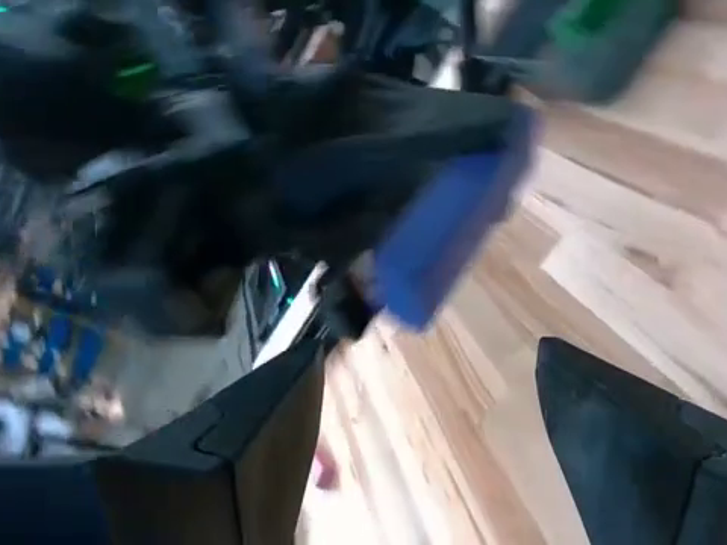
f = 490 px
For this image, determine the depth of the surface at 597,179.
About 39.5 cm

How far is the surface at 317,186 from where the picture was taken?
About 17.8 cm

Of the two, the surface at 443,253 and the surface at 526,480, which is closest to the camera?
The surface at 443,253

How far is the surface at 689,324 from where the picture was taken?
About 29.1 cm

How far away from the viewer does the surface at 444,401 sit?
About 44.6 cm

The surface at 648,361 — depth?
About 30.3 cm

